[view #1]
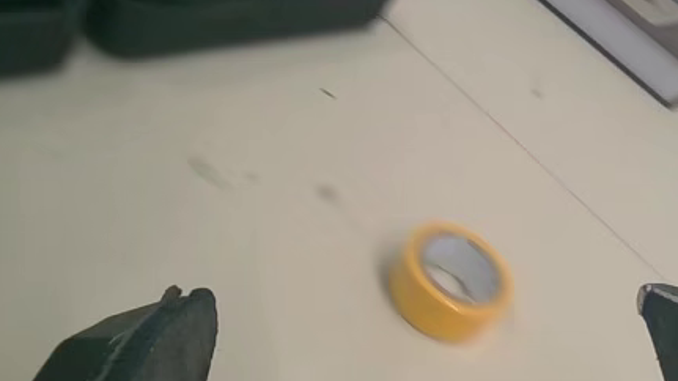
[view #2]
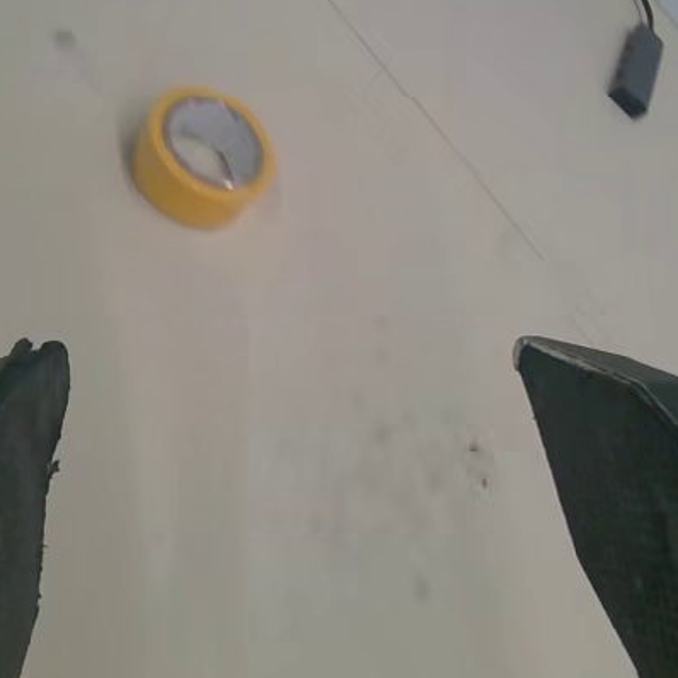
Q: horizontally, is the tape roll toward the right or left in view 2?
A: Left.
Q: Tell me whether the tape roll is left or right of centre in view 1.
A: Right.
